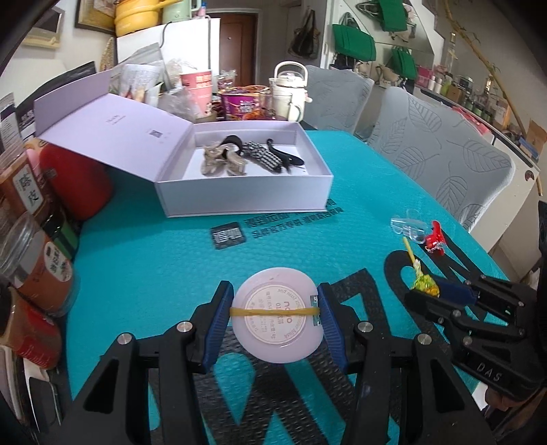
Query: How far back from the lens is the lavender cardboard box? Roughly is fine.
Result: 26cm
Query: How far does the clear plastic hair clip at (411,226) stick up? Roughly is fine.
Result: 2cm
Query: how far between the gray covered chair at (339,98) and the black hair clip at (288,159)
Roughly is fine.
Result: 59cm
